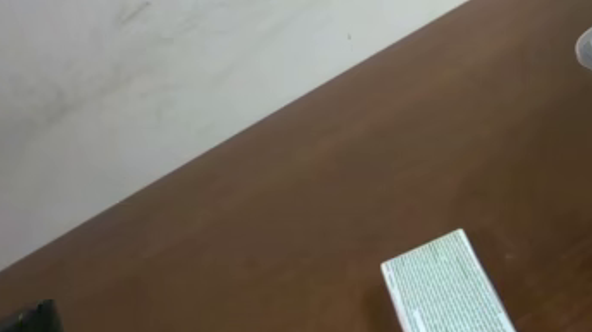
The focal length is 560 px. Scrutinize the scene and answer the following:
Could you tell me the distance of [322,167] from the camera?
1.614 feet

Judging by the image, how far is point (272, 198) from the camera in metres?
0.495

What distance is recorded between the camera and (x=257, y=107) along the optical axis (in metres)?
0.631

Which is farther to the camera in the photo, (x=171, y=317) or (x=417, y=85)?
(x=417, y=85)

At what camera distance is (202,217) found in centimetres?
52.9

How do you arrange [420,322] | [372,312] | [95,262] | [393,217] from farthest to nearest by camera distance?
[95,262] → [393,217] → [372,312] → [420,322]

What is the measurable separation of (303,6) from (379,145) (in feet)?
0.666

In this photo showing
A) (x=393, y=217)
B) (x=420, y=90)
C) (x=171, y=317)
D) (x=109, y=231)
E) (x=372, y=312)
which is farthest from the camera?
(x=109, y=231)

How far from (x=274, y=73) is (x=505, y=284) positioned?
15.10 inches

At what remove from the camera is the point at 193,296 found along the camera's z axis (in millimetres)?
440

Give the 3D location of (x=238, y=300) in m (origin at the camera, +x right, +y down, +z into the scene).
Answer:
(-0.040, 0.095, 0.410)

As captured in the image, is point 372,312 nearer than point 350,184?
Yes

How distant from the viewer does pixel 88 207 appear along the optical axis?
0.653 m

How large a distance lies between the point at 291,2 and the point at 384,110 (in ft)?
0.546

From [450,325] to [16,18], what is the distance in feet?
1.647

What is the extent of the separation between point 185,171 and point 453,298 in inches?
16.30

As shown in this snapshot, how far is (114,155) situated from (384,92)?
30.5 centimetres

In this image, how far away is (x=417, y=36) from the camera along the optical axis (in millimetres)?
608

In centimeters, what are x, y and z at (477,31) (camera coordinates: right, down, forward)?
(18.4, -13.6, 54.5)

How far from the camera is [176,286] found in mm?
464

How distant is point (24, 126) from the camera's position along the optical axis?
0.603 metres

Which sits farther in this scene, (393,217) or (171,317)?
(171,317)

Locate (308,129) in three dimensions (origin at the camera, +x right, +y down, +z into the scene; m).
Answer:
(0.014, -0.037, 0.561)
